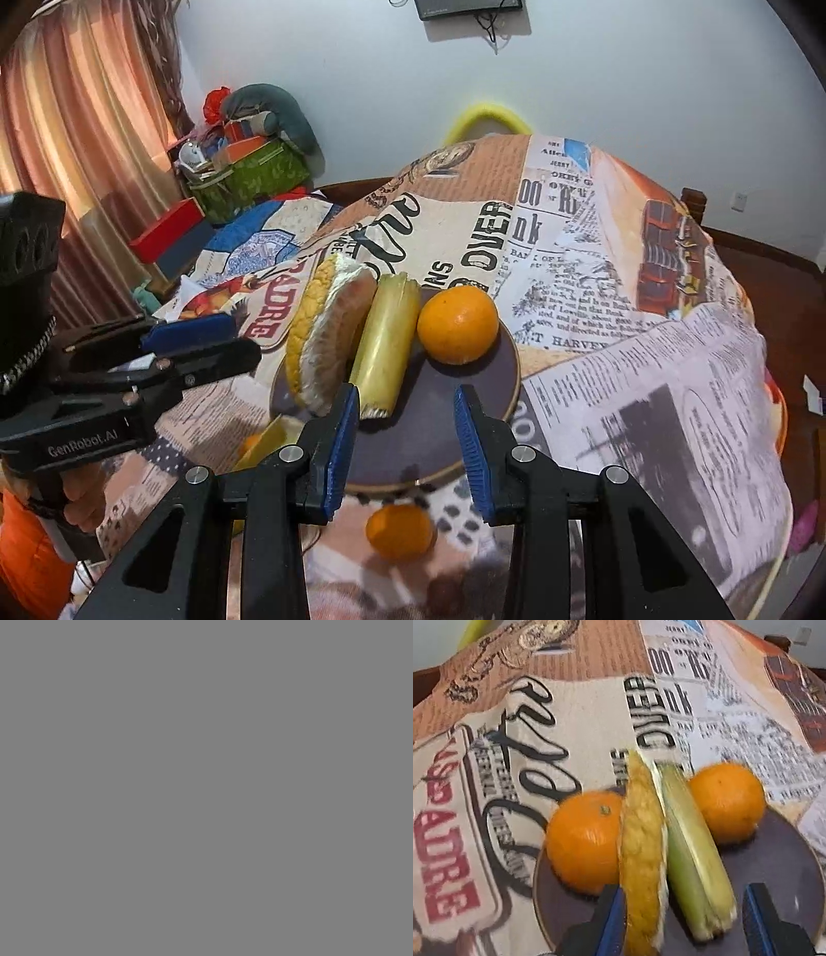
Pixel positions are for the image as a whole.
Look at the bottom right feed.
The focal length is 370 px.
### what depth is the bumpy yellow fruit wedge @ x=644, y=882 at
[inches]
6.6 inches

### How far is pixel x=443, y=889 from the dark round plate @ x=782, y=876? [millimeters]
237 millimeters

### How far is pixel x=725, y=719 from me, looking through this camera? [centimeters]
41.8 centimeters

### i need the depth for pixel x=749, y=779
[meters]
0.253 meters

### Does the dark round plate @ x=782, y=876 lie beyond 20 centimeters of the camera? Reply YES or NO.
YES

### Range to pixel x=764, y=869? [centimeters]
24.4 centimeters

